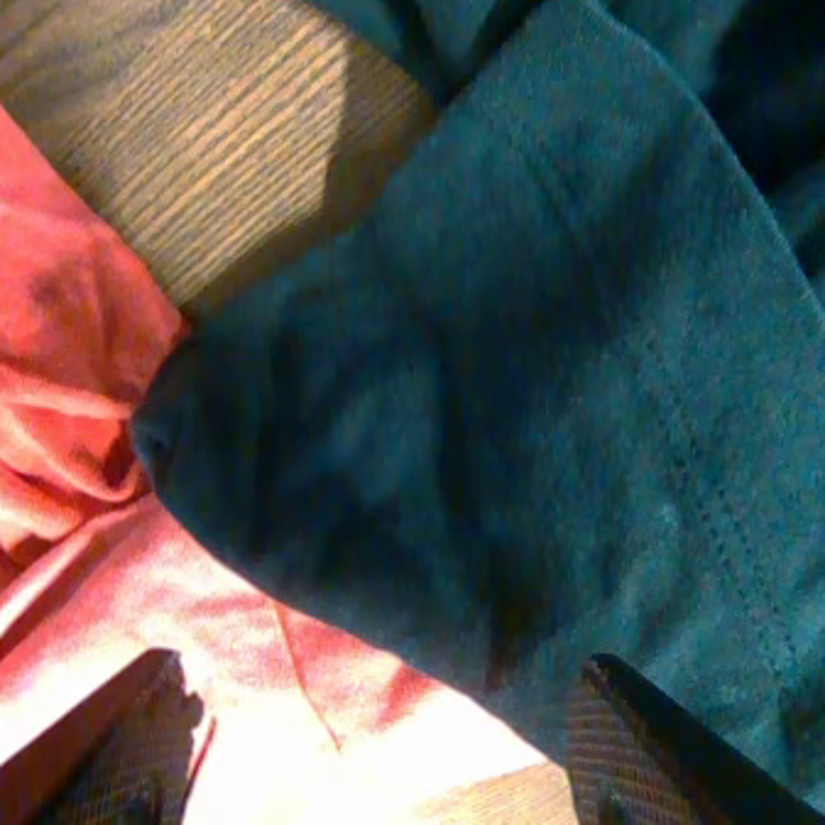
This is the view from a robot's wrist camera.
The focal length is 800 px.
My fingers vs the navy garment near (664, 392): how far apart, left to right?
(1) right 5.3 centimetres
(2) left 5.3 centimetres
(1)
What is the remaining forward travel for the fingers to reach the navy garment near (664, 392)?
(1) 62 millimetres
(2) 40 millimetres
(1)
